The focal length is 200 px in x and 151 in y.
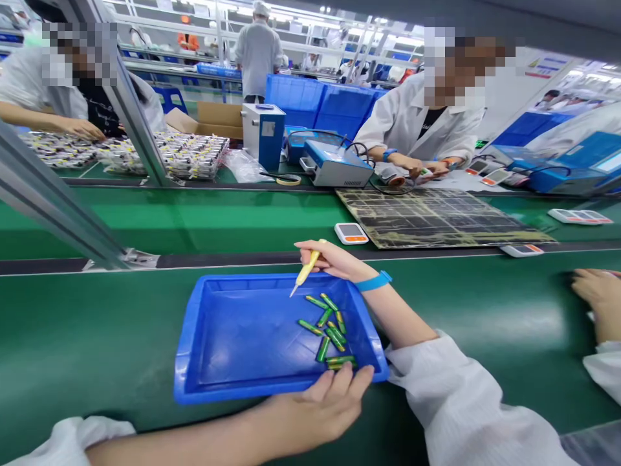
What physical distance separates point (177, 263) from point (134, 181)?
1.462 ft

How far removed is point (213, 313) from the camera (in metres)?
0.319

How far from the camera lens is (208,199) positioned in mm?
677

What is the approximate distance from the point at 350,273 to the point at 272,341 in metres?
0.184

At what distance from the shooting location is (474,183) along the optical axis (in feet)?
3.330

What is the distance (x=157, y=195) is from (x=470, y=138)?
49.76 inches

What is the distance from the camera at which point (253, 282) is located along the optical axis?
1.124ft

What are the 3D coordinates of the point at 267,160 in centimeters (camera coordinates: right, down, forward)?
(-15.2, -33.1, 69.2)

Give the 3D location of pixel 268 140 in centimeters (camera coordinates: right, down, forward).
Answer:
(-13.8, -38.9, 63.7)

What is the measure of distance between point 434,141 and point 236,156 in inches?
36.07

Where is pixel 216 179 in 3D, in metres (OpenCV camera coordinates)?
(-0.293, -0.221, 0.600)

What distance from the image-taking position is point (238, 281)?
12.30 inches

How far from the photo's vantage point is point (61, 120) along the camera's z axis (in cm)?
54.3

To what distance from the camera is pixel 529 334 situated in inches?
17.95

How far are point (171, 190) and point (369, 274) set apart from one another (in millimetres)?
612

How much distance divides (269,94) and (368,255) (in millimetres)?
2386

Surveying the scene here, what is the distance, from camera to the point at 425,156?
1.112 meters

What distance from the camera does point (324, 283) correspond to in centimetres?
39.8
